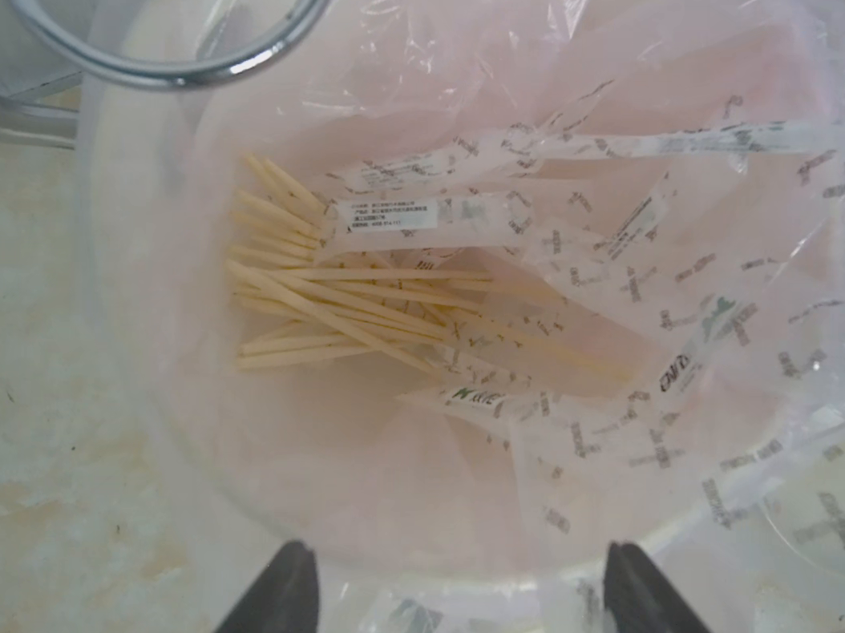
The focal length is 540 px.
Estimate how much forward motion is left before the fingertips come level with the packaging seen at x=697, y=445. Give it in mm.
I'd say 44 mm.
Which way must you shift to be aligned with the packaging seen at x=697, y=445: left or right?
Pretty sure it's right.
